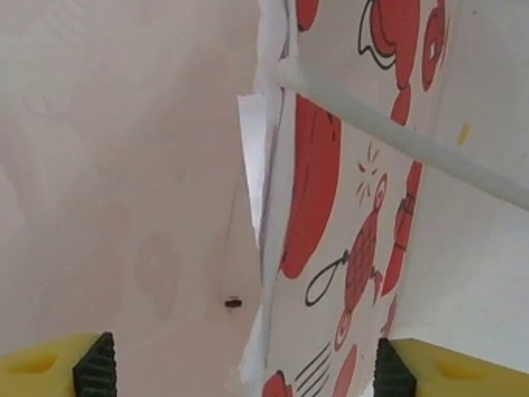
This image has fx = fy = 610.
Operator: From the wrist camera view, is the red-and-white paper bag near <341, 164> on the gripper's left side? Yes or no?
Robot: No
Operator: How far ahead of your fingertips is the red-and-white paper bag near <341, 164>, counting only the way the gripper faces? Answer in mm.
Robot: 74 millimeters
